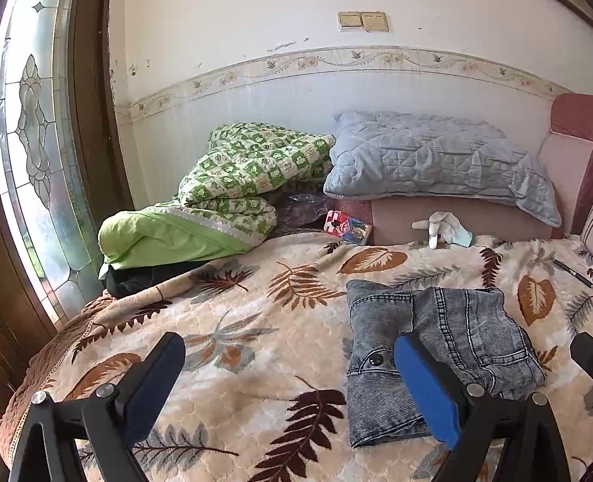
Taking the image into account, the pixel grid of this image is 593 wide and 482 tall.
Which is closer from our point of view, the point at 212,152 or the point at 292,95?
the point at 212,152

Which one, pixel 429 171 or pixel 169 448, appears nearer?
pixel 169 448

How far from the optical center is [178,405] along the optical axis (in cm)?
24.5

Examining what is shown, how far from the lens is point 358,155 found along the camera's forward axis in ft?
1.80

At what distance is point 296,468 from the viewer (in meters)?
0.18

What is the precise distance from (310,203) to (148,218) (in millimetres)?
418

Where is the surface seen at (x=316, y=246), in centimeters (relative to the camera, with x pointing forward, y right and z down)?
(62.2, 4.7, 1.3)

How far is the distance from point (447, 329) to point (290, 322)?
23.1cm

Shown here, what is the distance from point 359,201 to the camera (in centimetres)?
65.9

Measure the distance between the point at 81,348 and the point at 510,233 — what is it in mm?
1041

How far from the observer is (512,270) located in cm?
42.8

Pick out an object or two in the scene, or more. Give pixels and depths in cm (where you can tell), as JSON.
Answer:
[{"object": "leaf-patterned bedspread", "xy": [246, 309], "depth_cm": 43.2}, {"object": "blue-grey quilted pillow", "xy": [440, 159], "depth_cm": 51.0}, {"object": "black pen", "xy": [573, 273]}, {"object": "small colourful box", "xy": [347, 225], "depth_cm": 66.1}, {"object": "white glove", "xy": [444, 227], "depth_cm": 59.7}, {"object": "green checked quilt", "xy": [238, 189], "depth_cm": 61.0}]

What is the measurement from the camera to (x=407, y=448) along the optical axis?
185 mm

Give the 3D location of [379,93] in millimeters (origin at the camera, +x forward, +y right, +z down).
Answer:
(784, 291, -519)

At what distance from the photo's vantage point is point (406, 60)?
28.10 inches

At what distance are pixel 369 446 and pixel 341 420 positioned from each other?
44mm

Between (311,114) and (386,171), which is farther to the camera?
(311,114)

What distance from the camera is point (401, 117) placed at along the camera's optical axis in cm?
68.1
